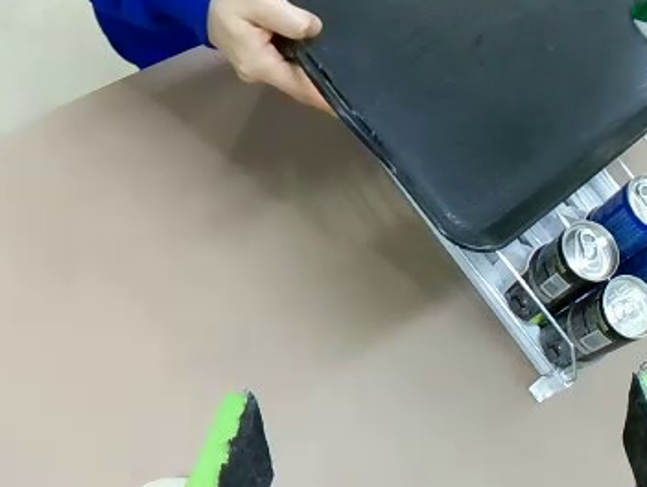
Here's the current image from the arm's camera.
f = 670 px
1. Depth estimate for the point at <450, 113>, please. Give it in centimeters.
Roughly 46.7 centimeters.
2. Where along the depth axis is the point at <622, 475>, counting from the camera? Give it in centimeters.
Estimated at 55.4 centimeters.
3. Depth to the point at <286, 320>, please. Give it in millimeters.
Around 564 millimeters.
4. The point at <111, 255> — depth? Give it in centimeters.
I'd say 55.8 centimeters.
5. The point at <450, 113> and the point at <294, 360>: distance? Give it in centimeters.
Estimated: 23.9 centimeters.
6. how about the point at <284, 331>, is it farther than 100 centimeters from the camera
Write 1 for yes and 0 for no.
0
